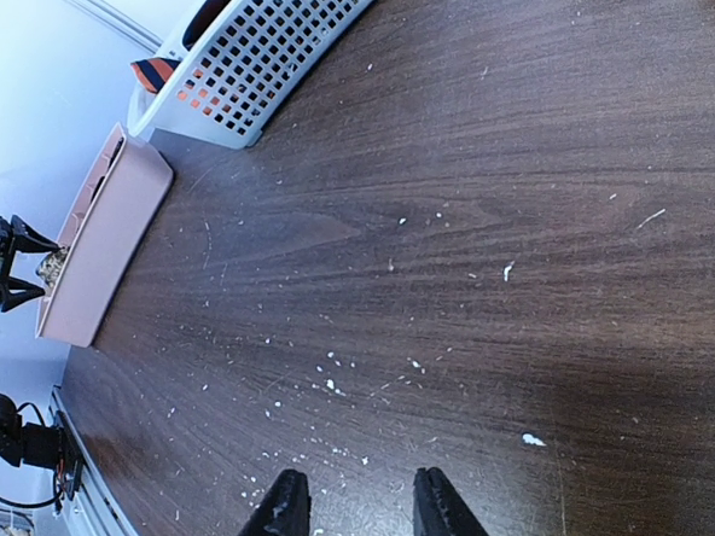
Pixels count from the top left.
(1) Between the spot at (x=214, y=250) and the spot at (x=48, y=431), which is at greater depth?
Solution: the spot at (x=48, y=431)
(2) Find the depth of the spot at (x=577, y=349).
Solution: around 0.133 m
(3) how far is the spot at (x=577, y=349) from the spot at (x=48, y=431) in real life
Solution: around 0.626 m
